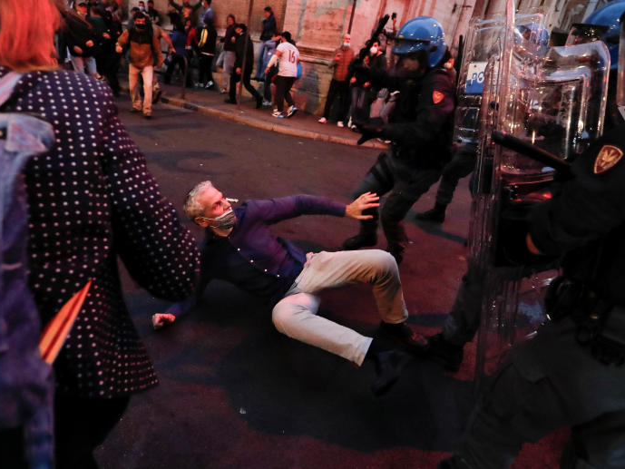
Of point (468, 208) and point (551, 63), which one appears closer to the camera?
point (551, 63)

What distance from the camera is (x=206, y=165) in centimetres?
564

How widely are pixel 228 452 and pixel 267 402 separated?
369 mm

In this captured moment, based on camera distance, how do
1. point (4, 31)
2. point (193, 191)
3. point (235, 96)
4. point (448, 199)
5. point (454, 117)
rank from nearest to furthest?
point (4, 31) → point (193, 191) → point (454, 117) → point (448, 199) → point (235, 96)

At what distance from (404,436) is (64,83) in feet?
7.18

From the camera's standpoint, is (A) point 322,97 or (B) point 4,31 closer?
(B) point 4,31

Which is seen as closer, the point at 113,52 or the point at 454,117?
the point at 454,117

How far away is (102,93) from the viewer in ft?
3.02

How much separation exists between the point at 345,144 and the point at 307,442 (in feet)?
22.6

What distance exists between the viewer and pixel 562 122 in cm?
216

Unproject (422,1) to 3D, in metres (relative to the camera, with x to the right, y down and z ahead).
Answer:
(2.78, -6.00, 11.75)

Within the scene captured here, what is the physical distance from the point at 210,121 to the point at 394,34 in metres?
4.24

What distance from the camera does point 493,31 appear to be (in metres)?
3.50

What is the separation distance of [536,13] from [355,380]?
2.71 m

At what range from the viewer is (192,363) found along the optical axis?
97.9 inches

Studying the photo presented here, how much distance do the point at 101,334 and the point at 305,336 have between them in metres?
1.49

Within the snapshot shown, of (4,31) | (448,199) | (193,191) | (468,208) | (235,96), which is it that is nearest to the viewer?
(4,31)

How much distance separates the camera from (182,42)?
11.5m

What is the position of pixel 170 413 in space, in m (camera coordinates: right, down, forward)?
(-0.71, 0.90, 2.14)

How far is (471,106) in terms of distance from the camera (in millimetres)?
4226

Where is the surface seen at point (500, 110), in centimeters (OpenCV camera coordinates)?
(80, -54, 201)

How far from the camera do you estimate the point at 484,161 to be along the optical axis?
81.2 inches

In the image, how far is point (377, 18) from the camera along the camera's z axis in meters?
10.7
